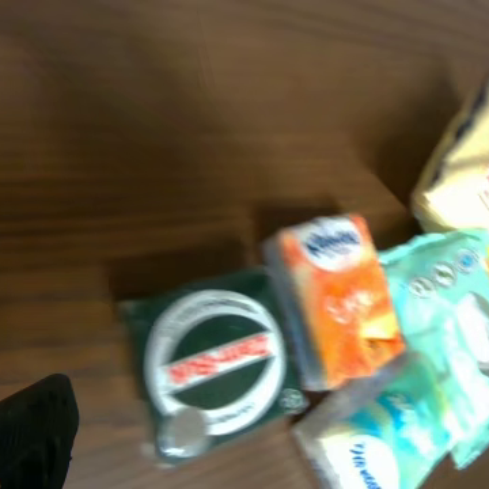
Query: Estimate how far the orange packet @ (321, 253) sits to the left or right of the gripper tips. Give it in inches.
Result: right 0.6in
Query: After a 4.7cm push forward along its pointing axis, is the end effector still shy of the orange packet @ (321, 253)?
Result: yes
